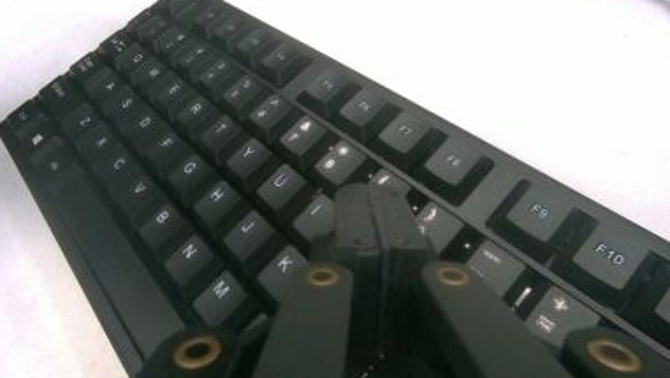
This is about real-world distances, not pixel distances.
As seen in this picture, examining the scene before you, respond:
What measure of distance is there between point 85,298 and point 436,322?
0.140 m

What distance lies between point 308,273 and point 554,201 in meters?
0.076

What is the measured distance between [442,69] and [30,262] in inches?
7.62

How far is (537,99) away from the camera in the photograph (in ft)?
0.480

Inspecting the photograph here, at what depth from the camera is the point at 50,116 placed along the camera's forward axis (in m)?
0.185

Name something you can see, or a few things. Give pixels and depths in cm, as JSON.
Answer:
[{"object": "black keyboard", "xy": [225, 145], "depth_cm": 14.5}]

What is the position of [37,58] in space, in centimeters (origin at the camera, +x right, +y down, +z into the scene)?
(-18.8, -8.3, 23.8)

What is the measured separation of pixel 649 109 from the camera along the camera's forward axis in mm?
135

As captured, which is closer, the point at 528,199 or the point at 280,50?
the point at 528,199

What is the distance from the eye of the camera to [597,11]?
162 mm

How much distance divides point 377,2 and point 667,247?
0.525 feet

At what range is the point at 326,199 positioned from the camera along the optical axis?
4.86 inches

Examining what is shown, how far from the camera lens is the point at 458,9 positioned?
0.590 feet

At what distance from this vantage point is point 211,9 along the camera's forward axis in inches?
7.51

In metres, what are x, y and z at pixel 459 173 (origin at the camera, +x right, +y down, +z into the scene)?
(0.038, -0.005, 0.117)

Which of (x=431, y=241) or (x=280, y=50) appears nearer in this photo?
(x=431, y=241)

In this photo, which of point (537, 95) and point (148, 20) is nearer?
point (537, 95)

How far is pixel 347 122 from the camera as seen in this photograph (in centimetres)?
13.8
